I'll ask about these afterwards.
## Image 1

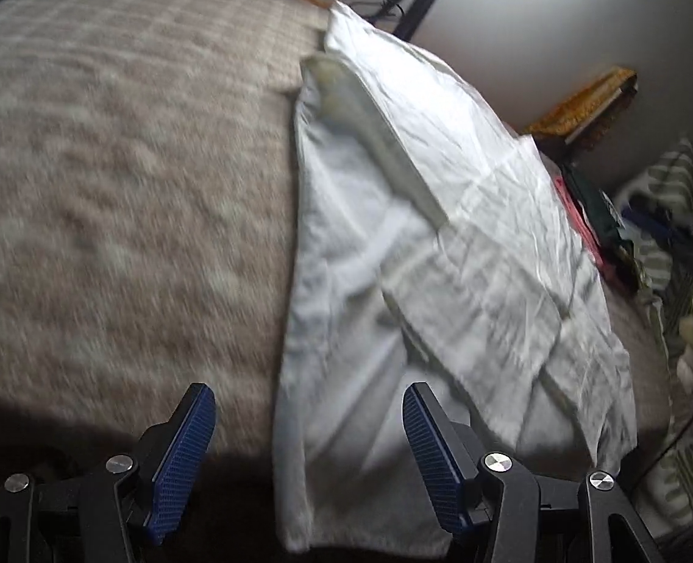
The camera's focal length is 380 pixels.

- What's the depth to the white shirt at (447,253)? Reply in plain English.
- The distance from the camera to the white shirt at (447,253) is 0.222 m.
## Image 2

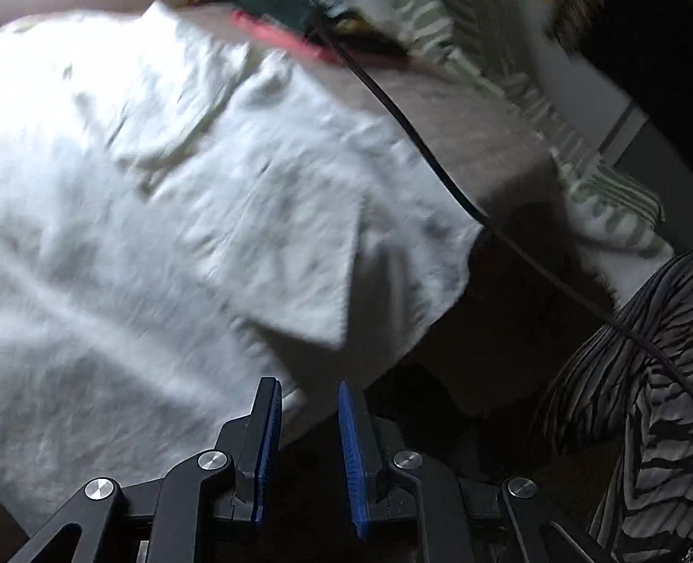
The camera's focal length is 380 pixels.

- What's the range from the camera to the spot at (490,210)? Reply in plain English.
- From the look of it, the spot at (490,210) is 0.328 m from the camera.
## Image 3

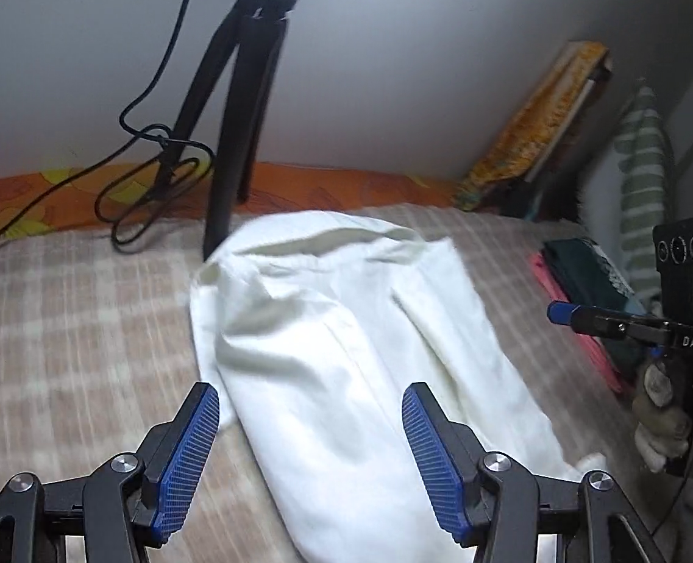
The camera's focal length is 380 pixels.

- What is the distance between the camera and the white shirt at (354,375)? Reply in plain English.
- The distance between the lens and the white shirt at (354,375) is 0.198 m.
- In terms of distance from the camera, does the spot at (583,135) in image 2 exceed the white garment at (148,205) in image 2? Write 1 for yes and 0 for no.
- 1
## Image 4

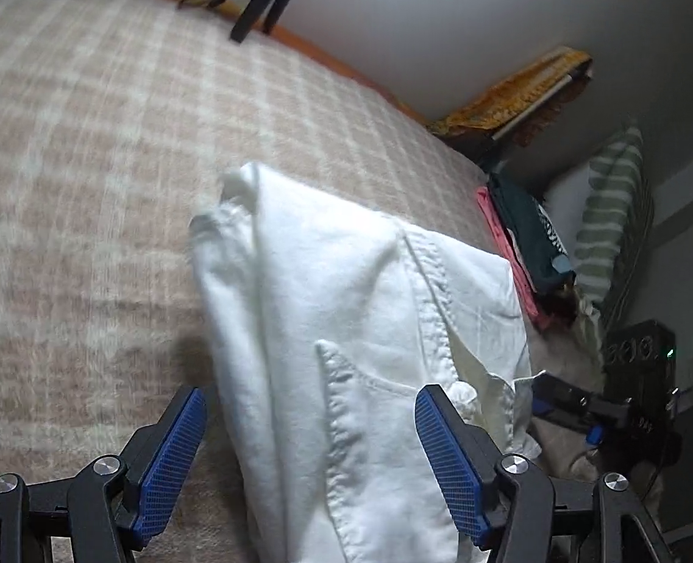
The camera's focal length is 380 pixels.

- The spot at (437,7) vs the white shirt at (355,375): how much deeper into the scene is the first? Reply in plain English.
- The distance from the camera to the spot at (437,7) exceeds that to the white shirt at (355,375) by 0.267 m.
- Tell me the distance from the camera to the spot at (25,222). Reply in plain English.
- Looking through the camera, the spot at (25,222) is about 0.110 m away.
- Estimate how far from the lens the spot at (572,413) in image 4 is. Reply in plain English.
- From the look of it, the spot at (572,413) in image 4 is 0.199 m from the camera.
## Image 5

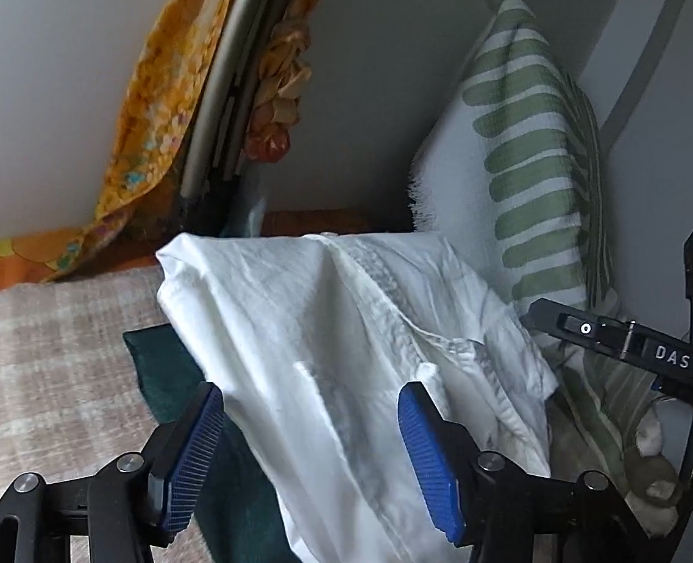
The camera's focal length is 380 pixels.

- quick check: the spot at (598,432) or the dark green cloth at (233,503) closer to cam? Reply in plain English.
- Between the spot at (598,432) and the dark green cloth at (233,503), the one closer to the camera is the dark green cloth at (233,503).
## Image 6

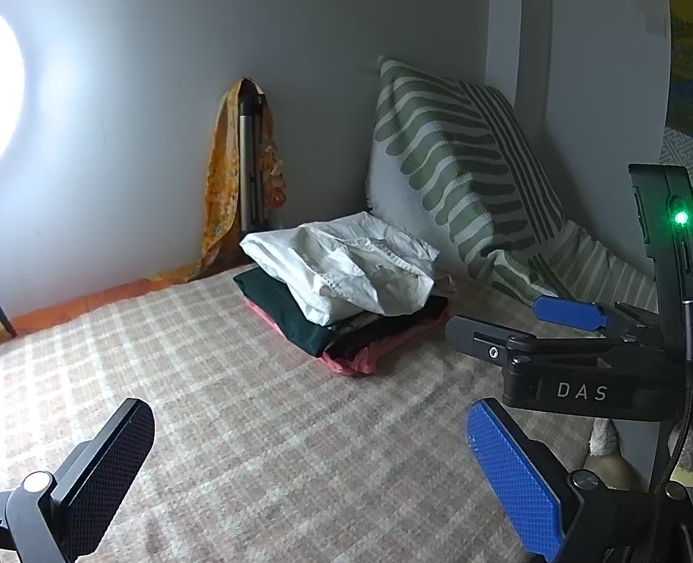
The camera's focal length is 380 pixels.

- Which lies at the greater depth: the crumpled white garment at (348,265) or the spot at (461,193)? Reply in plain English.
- Looking at the crumpled white garment at (348,265) and the spot at (461,193), the one further back is the spot at (461,193).
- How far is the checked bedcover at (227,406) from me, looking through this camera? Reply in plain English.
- The estimated depth of the checked bedcover at (227,406) from the camera is 0.343 m.
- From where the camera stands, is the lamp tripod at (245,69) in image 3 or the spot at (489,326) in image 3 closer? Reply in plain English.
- When the lamp tripod at (245,69) in image 3 and the spot at (489,326) in image 3 are compared by distance to the camera, the closer is the lamp tripod at (245,69) in image 3.
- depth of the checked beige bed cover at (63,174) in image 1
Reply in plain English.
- The estimated depth of the checked beige bed cover at (63,174) in image 1 from the camera is 0.126 m.
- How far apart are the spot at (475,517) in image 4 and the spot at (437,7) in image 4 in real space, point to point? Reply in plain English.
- From the spot at (475,517) in image 4 to the spot at (437,7) in image 4 it is 0.542 m.
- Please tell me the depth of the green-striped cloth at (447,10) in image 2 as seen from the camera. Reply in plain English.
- Looking through the camera, the green-striped cloth at (447,10) in image 2 is about 0.637 m away.
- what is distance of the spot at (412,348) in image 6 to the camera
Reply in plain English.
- Seen from the camera, the spot at (412,348) in image 6 lies at a depth of 0.454 m.
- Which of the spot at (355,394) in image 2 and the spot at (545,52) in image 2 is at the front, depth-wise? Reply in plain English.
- Of the spot at (355,394) in image 2 and the spot at (545,52) in image 2, the camera is closer to the spot at (355,394) in image 2.
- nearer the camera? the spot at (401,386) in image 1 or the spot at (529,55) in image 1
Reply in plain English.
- Of the spot at (401,386) in image 1 and the spot at (529,55) in image 1, the shallower in depth is the spot at (401,386) in image 1.
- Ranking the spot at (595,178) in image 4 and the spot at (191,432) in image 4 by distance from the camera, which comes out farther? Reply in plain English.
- When the spot at (595,178) in image 4 and the spot at (191,432) in image 4 are compared by camera distance, the farther is the spot at (595,178) in image 4.
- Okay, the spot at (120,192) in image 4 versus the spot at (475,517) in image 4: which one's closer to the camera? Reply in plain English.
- When the spot at (120,192) in image 4 and the spot at (475,517) in image 4 are compared by distance to the camera, the closer is the spot at (475,517) in image 4.
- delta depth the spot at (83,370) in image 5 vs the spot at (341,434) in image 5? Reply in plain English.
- Along the viewing axis, the spot at (83,370) in image 5 lies beyond the spot at (341,434) in image 5 by 0.054 m.
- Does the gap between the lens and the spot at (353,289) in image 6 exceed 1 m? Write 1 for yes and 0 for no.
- 0
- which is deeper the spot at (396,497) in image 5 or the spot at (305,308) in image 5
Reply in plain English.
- Ranking the spot at (396,497) in image 5 and the spot at (305,308) in image 5 by depth, the farther comes out as the spot at (305,308) in image 5.
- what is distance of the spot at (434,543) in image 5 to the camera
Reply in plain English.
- From the look of it, the spot at (434,543) in image 5 is 0.111 m from the camera.
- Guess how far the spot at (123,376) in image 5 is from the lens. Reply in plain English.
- From where the picture was taken, the spot at (123,376) in image 5 is about 0.192 m away.
